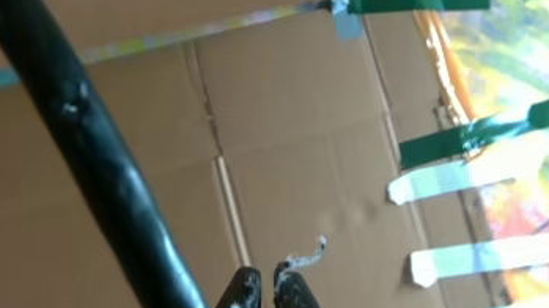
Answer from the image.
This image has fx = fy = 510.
1. What is the depth value of the surface at [431, 253]? In centimetres, please.
90.6
2. What is the depth value of the surface at [24, 219]? In centimetres, please.
87.7
3. What is the depth value of the surface at [472, 91]? In centimetres, please.
92.4
4. What is the depth value of the surface at [172, 157]? In centimetres, please.
89.1
5. What is the depth value of the surface at [535, 76]? In centimetres, please.
93.4
6. What is the depth value of the surface at [125, 90]? In centimetres, please.
89.3
7. The surface at [353, 197] is less than 200 centimeters from camera, true?
Yes.
